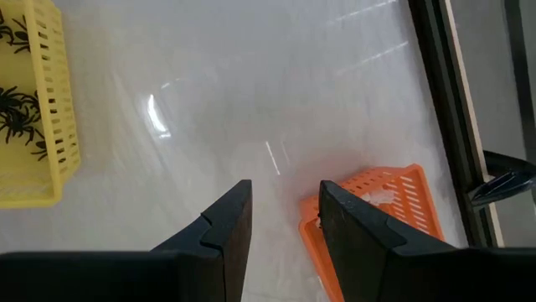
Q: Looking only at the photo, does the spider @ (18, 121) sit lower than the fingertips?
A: no
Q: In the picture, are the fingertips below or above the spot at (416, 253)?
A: above
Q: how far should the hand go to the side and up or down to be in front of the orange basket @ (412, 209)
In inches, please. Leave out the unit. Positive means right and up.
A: +5.0, -3.3
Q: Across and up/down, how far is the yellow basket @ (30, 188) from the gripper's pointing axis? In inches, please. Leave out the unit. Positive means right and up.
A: -7.2, -1.5
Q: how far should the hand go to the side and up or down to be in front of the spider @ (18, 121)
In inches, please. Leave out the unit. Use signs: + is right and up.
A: -8.2, +0.1
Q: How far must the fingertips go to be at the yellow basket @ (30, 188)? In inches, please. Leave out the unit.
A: 8.0
